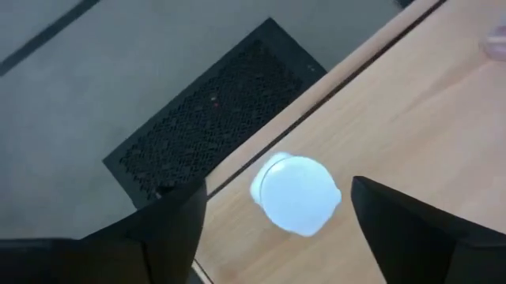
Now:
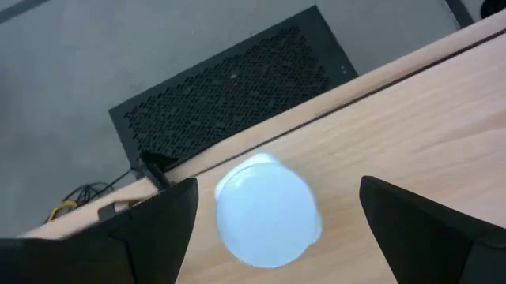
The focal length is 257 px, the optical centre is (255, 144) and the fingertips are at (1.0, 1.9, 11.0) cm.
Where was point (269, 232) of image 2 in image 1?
[304, 207]
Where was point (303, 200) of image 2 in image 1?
[322, 176]
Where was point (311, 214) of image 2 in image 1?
[331, 182]
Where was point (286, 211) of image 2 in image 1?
[312, 187]
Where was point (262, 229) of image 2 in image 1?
[298, 207]
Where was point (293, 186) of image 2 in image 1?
[312, 168]
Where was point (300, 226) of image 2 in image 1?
[324, 193]
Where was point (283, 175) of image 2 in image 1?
[301, 162]
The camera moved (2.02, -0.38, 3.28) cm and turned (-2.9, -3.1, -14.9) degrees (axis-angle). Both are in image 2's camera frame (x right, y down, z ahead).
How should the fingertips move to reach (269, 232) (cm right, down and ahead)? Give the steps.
Match in image 1: (304, 207)
Lens distortion: small
Corrected for the turn = (304, 207) rotated by (2.9, 3.1, 14.9) degrees = (301, 206)
Shift in x = 301 - 269 = 32 px
Pixels from centre = 301 - 255 = 46 px
Depth = (focal length · move right - pixels from centre · move ahead) / shift = (257 · 2.02 - 46 · 3.28) / 32 = (519.14 - 150.88) / 32 = 368.26 / 32 = 11.5 cm
Right of the camera = (x - centre x) · depth / focal length = (269 - 255) · 11.5 / 257 = 0.6 cm
Down from the camera = (y - centre y) · depth / focal length = (232 - 144) · 11.5 / 257 = 3.9 cm
Offset = (right, down, depth) - fingertips = (0.6, 3.9, 11.5) - (1.0, 1.9, 11.0) = (-0.4, 2.0, 0.5) cm
Would the fingertips close on that exact spot? no
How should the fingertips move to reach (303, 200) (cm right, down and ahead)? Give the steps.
Match in image 1: (322, 176)
Lens distortion: small
Corrected for the turn = (322, 176) rotated by (2.9, 3.1, 14.9) degrees = (327, 181)
Shift in x = 327 - 303 = 24 px
Pixels from centre = 327 - 255 = 72 px
Depth = (focal length · move right - pixels from centre · move ahead) / shift = (257 · 2.02 - 72 · 3.28) / 24 = (519.14 - 236.16) / 24 = 282.98 / 24 = 11.8 cm
Right of the camera = (x - centre x) · depth / focal length = (303 - 255) · 11.8 / 257 = 2.2 cm
Down from the camera = (y - centre y) · depth / focal length = (200 - 144) · 11.8 / 257 = 2.6 cm
Offset = (right, down, depth) - fingertips = (2.2, 2.6, 11.8) - (1.0, 1.9, 11.0) = (1.2, 0.7, 0.8) cm
Would the fingertips close on that exact spot? maybe
